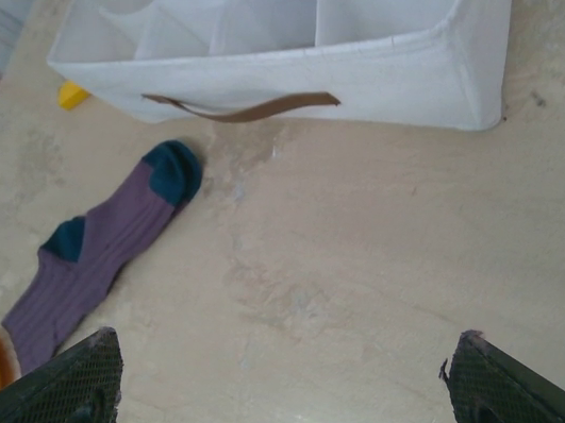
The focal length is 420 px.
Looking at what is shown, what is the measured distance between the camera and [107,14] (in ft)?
1.154

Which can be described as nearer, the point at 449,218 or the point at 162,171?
the point at 449,218

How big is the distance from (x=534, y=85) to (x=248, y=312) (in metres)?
0.237

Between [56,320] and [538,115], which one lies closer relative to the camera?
[538,115]

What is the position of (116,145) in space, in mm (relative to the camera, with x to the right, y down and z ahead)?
(-178, -71, 448)

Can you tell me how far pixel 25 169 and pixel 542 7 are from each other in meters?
0.570

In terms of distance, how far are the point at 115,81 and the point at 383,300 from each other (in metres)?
0.255

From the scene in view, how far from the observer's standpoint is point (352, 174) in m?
0.294

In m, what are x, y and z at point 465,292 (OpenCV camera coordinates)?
(0.103, 0.046, 0.235)

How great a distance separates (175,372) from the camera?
1.044 ft

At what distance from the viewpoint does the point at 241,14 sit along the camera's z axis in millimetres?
276

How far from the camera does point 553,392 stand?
66 mm

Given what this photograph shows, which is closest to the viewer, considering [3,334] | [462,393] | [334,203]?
[462,393]

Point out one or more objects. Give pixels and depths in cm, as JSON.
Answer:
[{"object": "brown strap handle", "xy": [249, 115], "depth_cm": 29.2}]

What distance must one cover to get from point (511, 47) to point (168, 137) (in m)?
0.296

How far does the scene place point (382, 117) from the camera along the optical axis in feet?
0.902

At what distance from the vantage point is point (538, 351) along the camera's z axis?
20.9 cm

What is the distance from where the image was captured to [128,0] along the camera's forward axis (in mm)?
355
